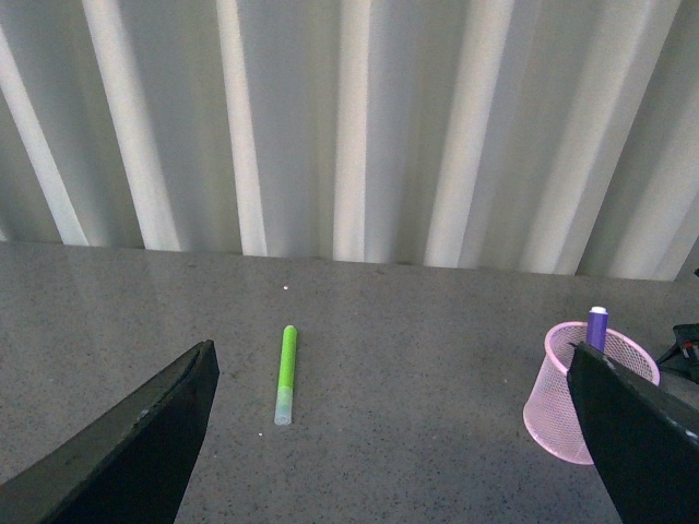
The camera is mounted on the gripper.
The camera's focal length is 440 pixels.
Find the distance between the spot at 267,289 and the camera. 611mm
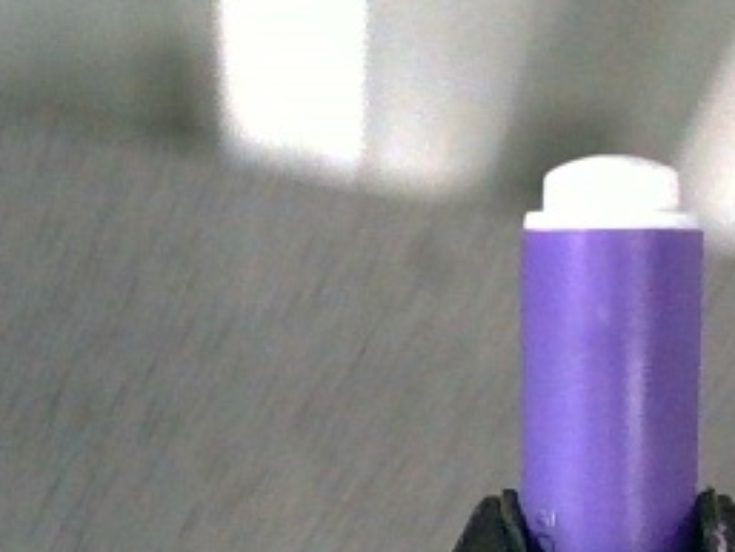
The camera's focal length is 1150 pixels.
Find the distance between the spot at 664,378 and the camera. 87mm
